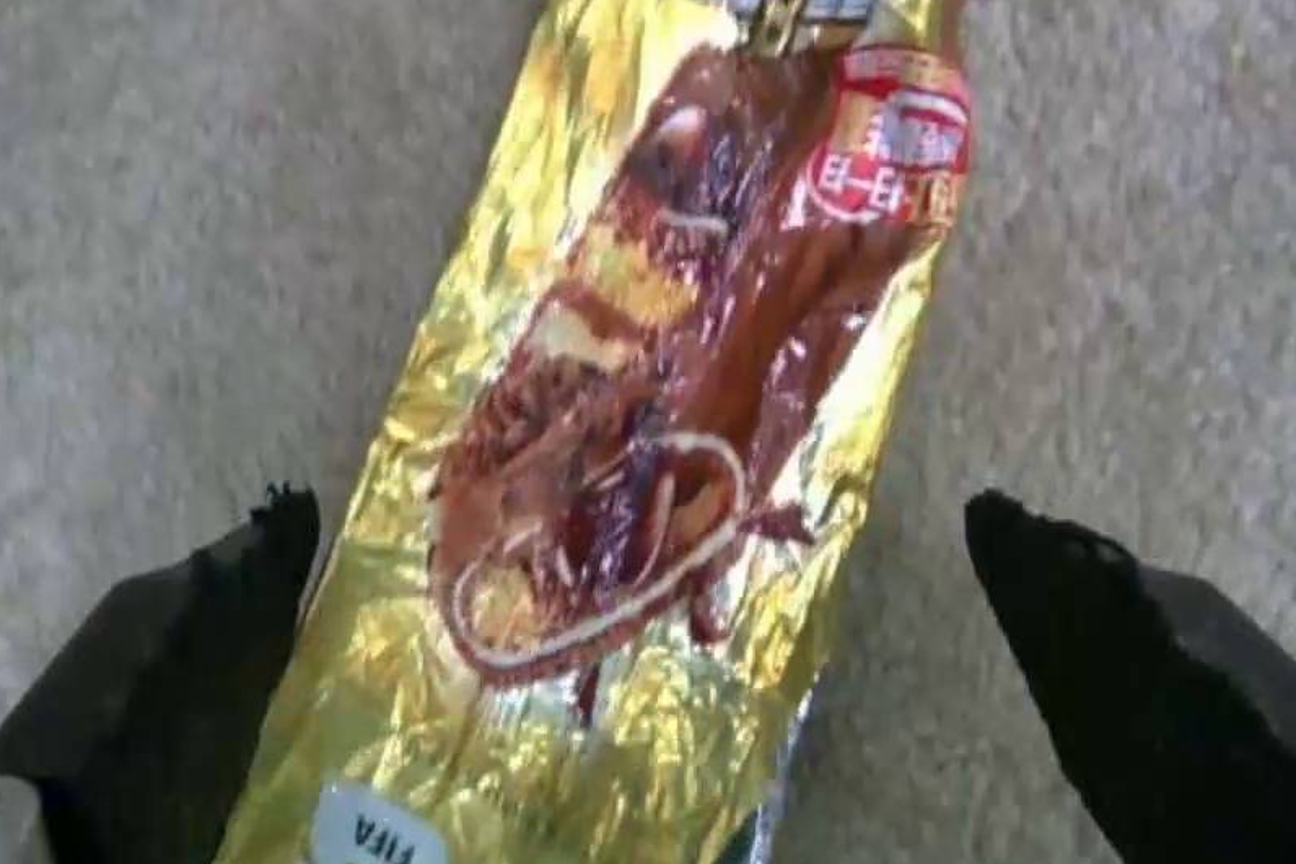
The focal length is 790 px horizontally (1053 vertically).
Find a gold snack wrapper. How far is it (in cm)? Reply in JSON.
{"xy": [500, 825], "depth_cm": 10.9}
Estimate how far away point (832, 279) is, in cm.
11.5
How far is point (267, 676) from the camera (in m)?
0.11
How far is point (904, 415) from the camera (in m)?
0.13
